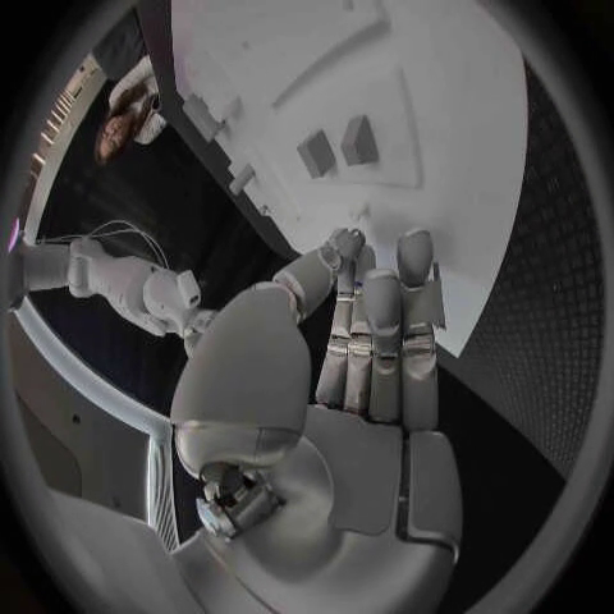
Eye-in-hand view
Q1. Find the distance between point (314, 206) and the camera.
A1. 19.2 cm

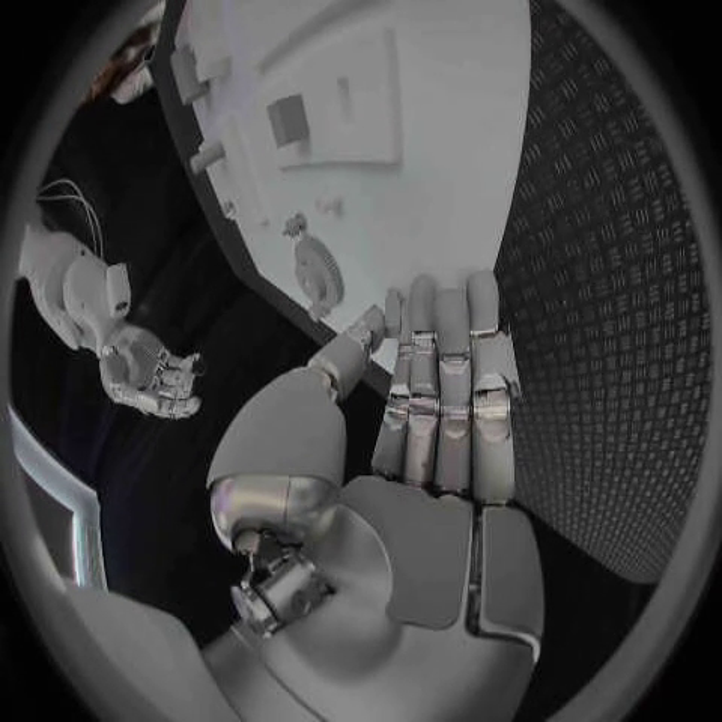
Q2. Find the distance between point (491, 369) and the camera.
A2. 7.5 cm

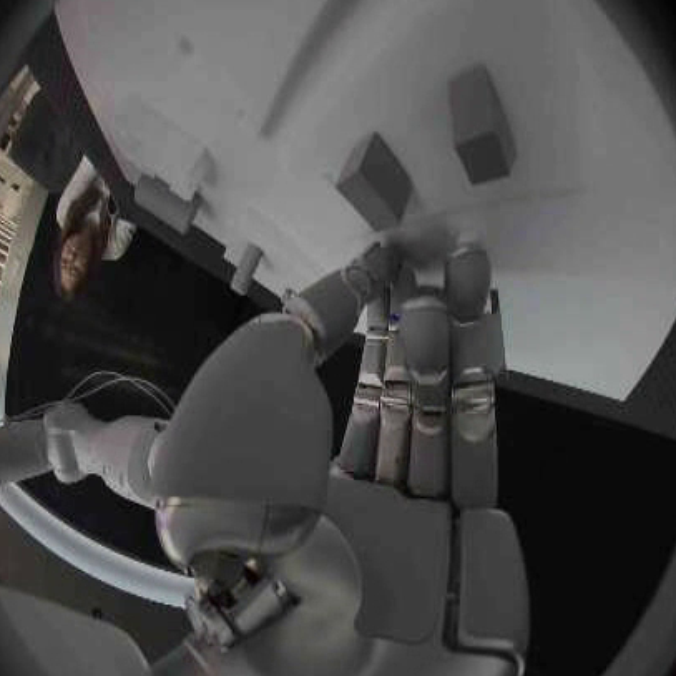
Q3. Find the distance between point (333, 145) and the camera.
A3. 7.2 cm

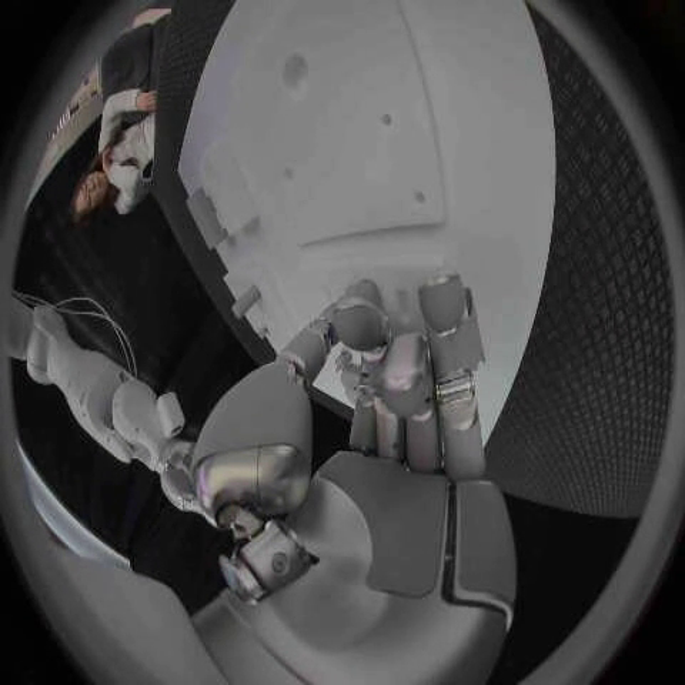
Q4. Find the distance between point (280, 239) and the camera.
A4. 15.7 cm

